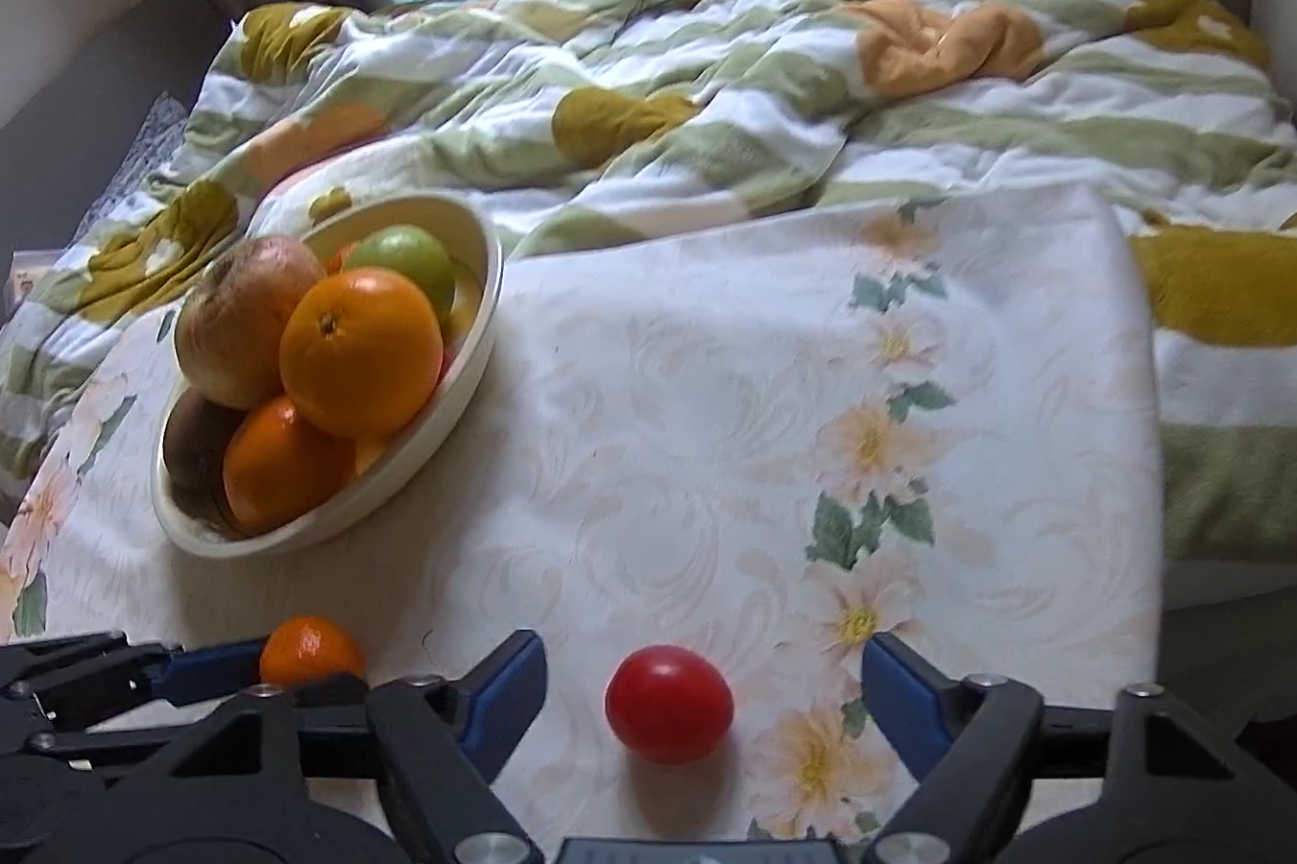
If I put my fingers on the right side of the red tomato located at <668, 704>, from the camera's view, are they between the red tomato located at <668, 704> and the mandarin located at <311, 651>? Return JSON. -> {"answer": "no"}
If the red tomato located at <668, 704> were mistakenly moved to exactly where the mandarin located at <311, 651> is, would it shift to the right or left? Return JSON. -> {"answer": "left"}
